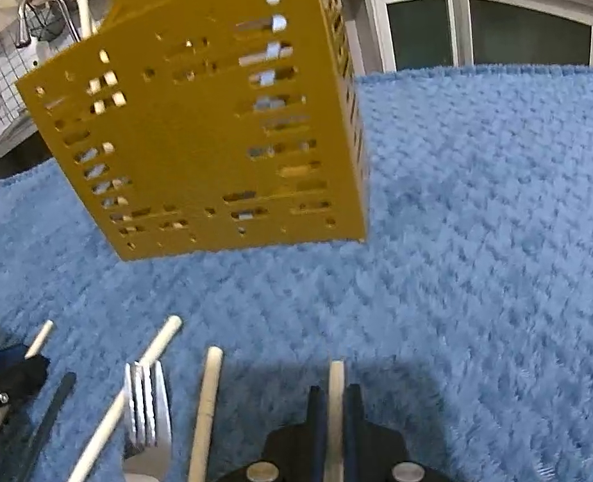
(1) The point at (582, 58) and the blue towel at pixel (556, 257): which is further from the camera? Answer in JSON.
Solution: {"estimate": "point at (582, 58)"}
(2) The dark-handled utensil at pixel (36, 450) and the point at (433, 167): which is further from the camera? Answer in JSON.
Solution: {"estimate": "point at (433, 167)"}
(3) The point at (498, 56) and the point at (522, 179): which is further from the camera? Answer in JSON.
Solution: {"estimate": "point at (498, 56)"}
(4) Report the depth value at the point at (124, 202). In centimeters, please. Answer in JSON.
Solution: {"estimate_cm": 19.8}
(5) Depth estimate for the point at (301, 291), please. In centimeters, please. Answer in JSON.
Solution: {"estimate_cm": 17.4}
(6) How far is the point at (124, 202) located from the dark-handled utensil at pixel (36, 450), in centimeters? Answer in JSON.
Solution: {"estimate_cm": 13.6}
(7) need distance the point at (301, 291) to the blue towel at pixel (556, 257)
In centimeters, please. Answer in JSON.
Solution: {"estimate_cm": 11.7}
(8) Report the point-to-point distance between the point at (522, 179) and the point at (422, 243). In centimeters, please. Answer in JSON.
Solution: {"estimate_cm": 7.8}
